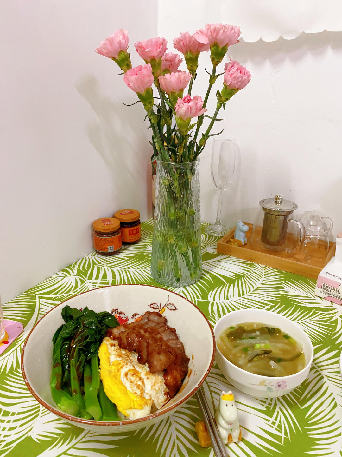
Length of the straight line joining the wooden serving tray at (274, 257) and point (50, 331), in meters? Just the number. 0.437
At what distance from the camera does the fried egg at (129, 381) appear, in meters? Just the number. 0.545
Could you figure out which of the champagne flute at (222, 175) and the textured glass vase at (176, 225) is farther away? champagne flute
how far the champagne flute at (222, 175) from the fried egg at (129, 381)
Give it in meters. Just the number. 0.501
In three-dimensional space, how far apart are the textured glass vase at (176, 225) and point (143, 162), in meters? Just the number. 0.294
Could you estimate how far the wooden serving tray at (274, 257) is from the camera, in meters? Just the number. 0.852
